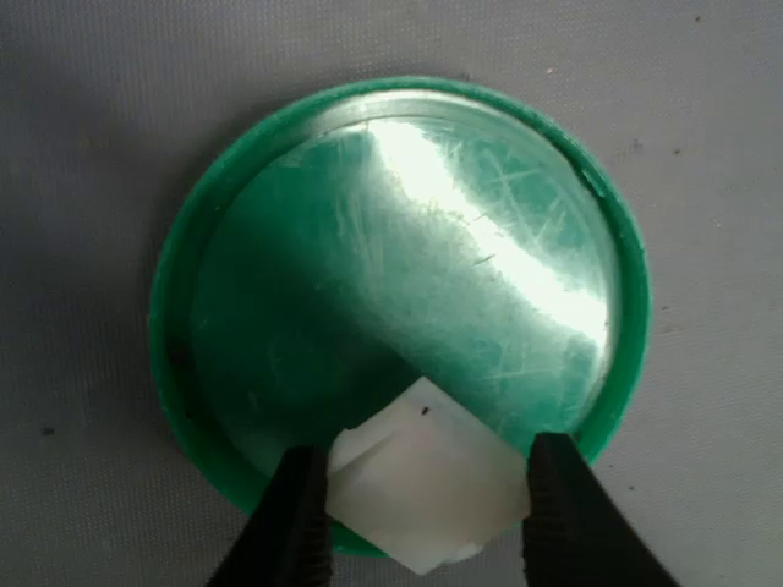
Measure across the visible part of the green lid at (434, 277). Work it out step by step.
Physical size ≈ 8.7 cm
Opposite edges: (150, 319), (642, 247)
Apparent size = √((642 − 150)² + (319 − 247)²) = 497 px
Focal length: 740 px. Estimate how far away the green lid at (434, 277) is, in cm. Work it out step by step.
Distance = focal length × physical size / apparent size = 740 × 8.7 / 497 = 13.0 cm
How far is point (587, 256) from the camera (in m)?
0.14
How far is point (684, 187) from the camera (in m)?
0.14
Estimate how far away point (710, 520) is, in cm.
16.0
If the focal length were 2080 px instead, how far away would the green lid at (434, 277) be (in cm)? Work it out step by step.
Distance = focal length × physical size / apparent size = 2080 × 8.7 / 497 = 36.4 cm
